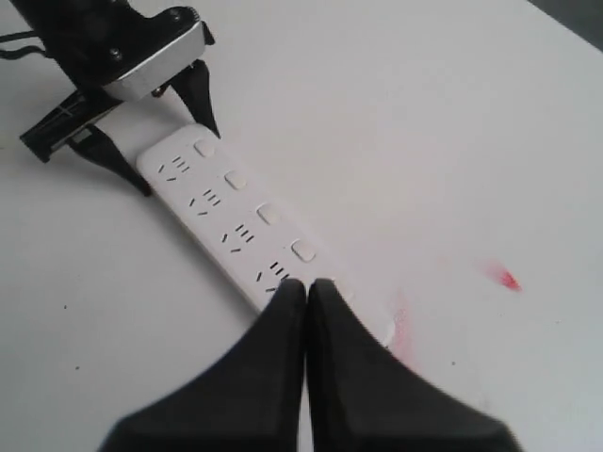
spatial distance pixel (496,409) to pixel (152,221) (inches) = 12.1
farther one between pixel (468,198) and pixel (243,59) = pixel (243,59)
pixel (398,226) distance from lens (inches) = 16.0
